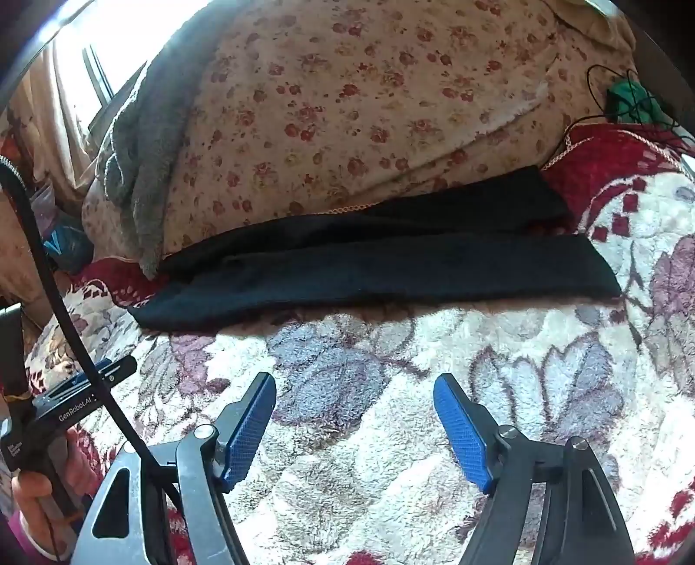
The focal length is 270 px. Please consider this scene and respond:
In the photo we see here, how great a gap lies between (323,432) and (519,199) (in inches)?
13.47

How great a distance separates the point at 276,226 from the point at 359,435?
285 mm

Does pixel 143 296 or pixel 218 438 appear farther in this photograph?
pixel 143 296

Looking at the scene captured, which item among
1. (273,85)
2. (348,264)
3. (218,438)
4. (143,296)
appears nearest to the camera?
(218,438)

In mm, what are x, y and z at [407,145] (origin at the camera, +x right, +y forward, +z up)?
(82, 326, 233)

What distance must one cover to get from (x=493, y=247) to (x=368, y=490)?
8.93 inches

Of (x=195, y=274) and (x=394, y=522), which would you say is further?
(x=195, y=274)

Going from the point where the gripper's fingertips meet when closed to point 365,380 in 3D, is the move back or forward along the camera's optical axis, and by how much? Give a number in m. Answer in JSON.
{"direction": "forward", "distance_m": 0.046}

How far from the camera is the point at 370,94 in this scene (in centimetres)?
31.9

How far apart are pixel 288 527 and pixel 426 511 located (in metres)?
0.08

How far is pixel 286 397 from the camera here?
7.07 inches

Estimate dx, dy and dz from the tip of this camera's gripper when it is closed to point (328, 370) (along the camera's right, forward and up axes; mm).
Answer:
(-17, 56, -8)

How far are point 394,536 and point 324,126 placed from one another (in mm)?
476

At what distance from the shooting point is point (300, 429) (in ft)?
0.52

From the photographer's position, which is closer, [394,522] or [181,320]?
[394,522]

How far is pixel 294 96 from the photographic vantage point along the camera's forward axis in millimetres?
335

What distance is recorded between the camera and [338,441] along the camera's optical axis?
0.492ft

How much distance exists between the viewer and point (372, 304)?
0.22 meters

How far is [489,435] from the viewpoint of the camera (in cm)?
6.9

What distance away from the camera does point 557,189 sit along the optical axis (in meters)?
0.25

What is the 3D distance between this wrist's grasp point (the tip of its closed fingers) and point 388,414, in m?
0.04

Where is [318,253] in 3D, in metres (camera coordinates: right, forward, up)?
(-0.035, 0.292, 0.061)

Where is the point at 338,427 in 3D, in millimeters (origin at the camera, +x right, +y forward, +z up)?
(-7, 156, -74)

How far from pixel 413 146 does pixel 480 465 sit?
384mm

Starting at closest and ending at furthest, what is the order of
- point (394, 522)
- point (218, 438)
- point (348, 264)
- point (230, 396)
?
1. point (218, 438)
2. point (394, 522)
3. point (230, 396)
4. point (348, 264)

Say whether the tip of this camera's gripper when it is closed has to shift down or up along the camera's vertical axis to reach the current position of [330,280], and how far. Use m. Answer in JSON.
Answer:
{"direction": "up", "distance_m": 0.062}

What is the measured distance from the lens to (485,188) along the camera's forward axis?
0.990ft
